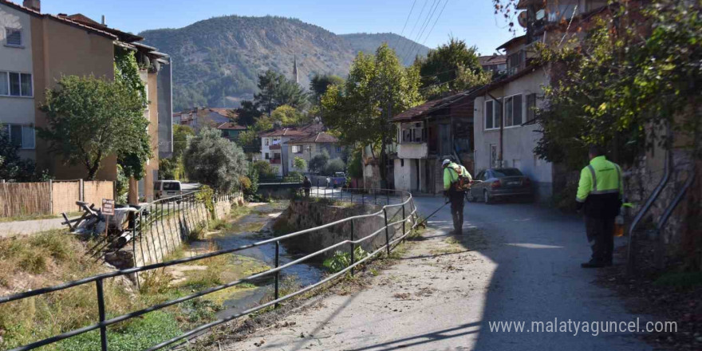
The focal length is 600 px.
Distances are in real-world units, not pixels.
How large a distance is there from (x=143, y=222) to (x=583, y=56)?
54.8ft

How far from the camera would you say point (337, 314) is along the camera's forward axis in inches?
296

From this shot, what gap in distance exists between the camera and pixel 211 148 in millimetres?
47781

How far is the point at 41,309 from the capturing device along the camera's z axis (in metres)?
12.6

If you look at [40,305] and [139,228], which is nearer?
[40,305]

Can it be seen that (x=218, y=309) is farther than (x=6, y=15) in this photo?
No

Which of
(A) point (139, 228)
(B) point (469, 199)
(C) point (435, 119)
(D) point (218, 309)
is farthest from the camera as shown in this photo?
(C) point (435, 119)

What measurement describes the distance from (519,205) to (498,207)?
1372 millimetres

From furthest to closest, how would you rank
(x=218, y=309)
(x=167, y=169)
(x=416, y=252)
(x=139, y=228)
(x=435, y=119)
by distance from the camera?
(x=167, y=169)
(x=435, y=119)
(x=139, y=228)
(x=218, y=309)
(x=416, y=252)

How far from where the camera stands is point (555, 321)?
6.61 meters

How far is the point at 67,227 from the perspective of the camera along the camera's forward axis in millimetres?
19984

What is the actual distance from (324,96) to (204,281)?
3217 centimetres

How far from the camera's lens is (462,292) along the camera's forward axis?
838 centimetres

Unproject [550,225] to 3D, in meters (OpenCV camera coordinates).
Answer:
(5.34, 1.34, 16.11)

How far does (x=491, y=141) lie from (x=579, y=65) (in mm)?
19109

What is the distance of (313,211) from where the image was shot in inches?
1565

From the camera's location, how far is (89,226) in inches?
765

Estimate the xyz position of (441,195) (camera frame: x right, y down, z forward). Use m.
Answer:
(5.67, 1.27, 37.62)

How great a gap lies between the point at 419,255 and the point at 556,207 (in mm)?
11233

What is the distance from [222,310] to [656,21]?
12.1m

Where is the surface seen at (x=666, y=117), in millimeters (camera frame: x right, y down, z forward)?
(3439, -630, 6551)

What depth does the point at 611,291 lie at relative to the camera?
7.77m

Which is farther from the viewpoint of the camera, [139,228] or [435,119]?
[435,119]
